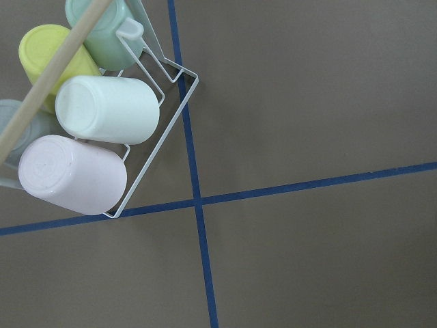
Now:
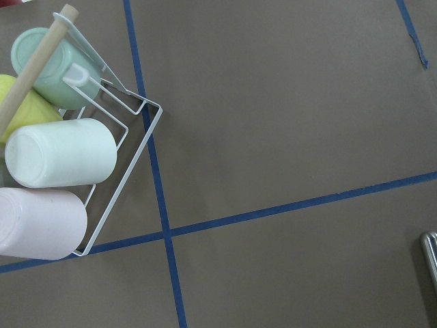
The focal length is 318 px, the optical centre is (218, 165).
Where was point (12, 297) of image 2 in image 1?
[41, 255]
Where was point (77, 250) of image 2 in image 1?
[108, 212]
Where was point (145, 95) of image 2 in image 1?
[182, 64]
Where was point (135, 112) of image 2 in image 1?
[172, 80]
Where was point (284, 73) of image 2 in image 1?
[322, 50]
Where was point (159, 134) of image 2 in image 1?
[194, 103]
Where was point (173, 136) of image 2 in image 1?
[208, 106]
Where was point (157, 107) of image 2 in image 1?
[193, 77]
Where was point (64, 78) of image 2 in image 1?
[118, 32]
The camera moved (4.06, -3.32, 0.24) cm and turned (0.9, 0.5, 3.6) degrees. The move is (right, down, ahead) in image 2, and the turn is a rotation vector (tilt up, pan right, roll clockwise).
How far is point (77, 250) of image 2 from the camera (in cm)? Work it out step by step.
Same point in image 1: (108, 212)
Lens distortion: small
Corrected for the turn = (108, 212) rotated by (-0.9, -0.5, -3.6) degrees = (108, 224)
Disparity in x = 108 - 77 = 31 px
Pixels from centre = 108 - 218 = -110 px
Depth = (focal length * move right - pixels from centre * move ahead) / disparity = (318 * 4.06 - (-110) * 0.24) / 31 = (1291.08 - (-26.4)) / 31 = 1317.48 / 31 = 42.5 cm
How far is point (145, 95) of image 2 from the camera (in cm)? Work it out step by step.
Same point in image 1: (182, 64)
Lens distortion: small
Corrected for the turn = (182, 64) rotated by (-0.9, -0.5, -3.6) degrees = (173, 72)
Disparity in x = 173 - 145 = 28 px
Pixels from centre = 173 - 218 = -45 px
Depth = (focal length * move right - pixels from centre * move ahead) / disparity = (318 * 4.06 - (-45) * 0.24) / 28 = (1291.08 - (-10.8)) / 28 = 1301.88 / 28 = 46.5 cm
